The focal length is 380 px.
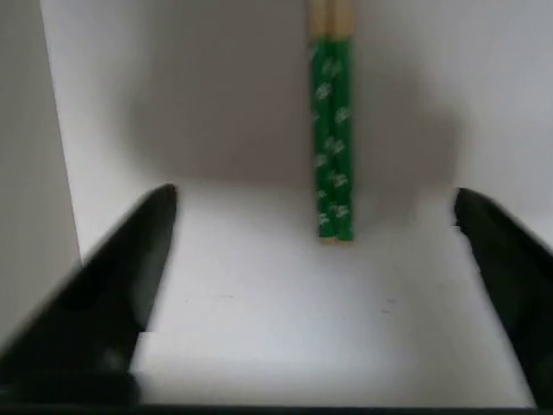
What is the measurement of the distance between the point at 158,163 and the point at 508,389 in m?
0.18

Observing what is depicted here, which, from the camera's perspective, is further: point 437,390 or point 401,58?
point 437,390

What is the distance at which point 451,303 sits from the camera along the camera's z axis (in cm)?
15.0

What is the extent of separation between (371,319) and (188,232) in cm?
8.5

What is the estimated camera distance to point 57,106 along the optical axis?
13.9 centimetres

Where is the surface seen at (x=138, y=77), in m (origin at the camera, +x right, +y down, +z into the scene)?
(-0.047, -0.045, 0.131)

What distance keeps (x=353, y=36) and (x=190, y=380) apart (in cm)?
16.8

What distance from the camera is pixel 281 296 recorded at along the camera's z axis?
0.16 m

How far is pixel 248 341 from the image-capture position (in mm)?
171

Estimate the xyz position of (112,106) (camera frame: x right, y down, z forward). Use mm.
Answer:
(-59, -36, 136)

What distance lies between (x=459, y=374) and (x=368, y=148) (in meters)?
0.11

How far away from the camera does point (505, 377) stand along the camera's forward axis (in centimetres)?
16.1

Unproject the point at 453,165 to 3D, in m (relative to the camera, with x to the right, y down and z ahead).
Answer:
(0.061, -0.015, 0.128)

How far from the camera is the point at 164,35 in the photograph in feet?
0.41

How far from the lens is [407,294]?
15.1 centimetres

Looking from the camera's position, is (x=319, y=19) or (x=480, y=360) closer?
(x=319, y=19)

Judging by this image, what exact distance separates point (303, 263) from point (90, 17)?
0.11 metres

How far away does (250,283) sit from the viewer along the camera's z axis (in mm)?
158

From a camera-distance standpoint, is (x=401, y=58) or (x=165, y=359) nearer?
(x=401, y=58)

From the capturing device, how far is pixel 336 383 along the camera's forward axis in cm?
17.5

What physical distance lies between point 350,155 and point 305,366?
0.333ft
